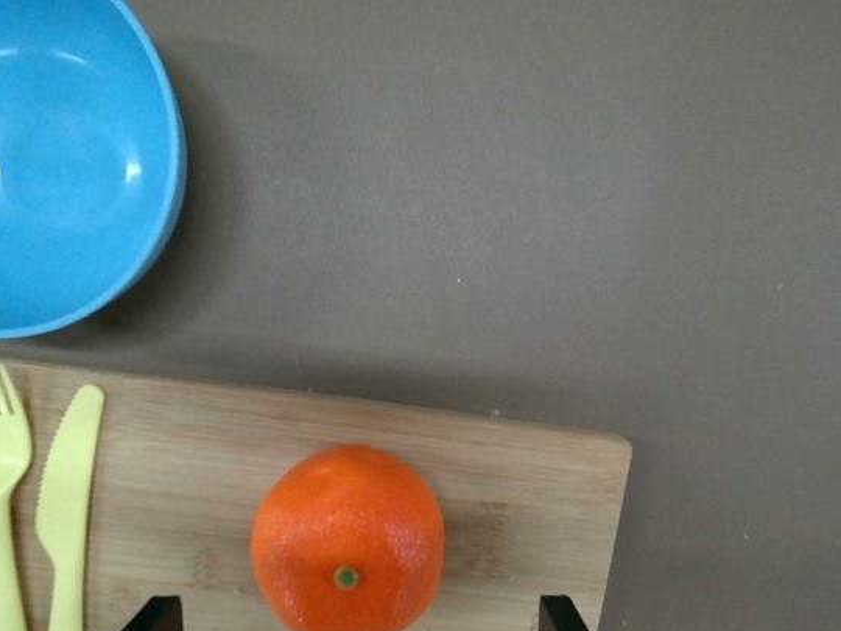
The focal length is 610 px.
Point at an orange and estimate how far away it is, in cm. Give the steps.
Position in the image: (349, 528)
Opposite edges: (251, 543), (443, 543)
Size in pixels = 443 - 251 = 192 px
Real size ≈ 7.0 cm
Distance from the camera = focal length × real size / size in pixels = 610 × 7.0 / 192 = 22.2 cm
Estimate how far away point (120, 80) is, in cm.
22.8
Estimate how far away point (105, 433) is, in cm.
25.8
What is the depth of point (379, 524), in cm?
21.1
